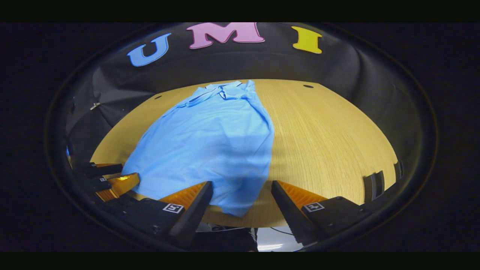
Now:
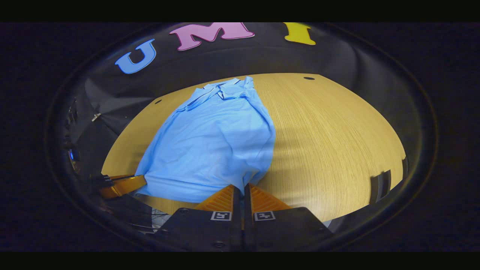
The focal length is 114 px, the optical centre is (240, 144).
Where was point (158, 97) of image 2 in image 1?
[158, 93]
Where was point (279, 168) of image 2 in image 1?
[276, 163]
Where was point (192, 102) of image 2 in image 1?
[194, 99]
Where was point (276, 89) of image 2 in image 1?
[276, 94]
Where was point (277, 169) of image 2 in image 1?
[274, 164]
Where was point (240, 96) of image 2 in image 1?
[242, 97]
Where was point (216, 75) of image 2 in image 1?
[219, 76]
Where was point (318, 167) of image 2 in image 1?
[313, 165]
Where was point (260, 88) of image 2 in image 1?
[261, 92]
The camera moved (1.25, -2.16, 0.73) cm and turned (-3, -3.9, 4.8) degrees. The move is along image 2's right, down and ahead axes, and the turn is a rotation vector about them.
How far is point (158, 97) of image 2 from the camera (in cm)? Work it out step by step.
In image 1: (158, 93)
Lens distortion: too large to triangulate
Depth by eye ≈ 64.5 cm
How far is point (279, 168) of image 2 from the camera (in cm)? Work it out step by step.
In image 1: (276, 163)
Lens distortion: too large to triangulate
Depth by eye ≈ 16.5 cm
